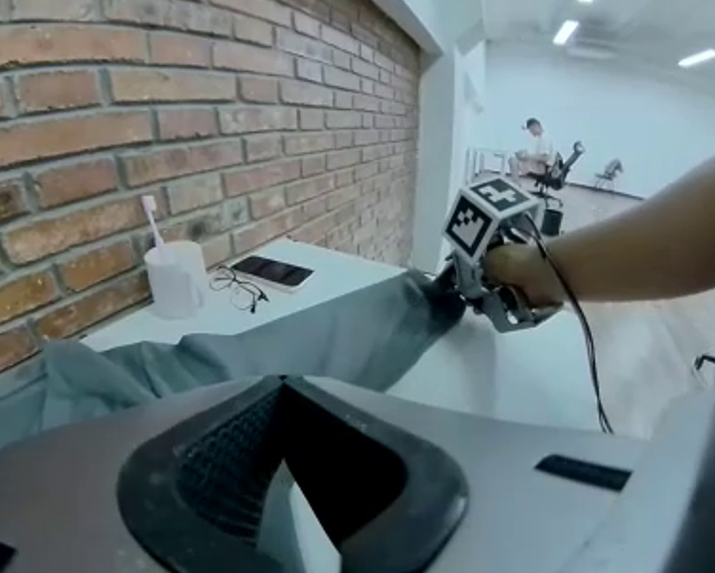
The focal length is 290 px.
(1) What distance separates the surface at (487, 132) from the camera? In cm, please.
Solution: 398.7 cm
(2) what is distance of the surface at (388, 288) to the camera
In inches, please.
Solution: 18.8 in
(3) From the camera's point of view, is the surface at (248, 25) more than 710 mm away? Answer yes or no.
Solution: no
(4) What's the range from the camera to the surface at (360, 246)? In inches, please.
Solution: 44.0 in
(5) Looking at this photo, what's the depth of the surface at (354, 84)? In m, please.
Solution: 0.778 m
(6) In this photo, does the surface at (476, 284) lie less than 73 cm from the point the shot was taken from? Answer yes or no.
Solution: yes
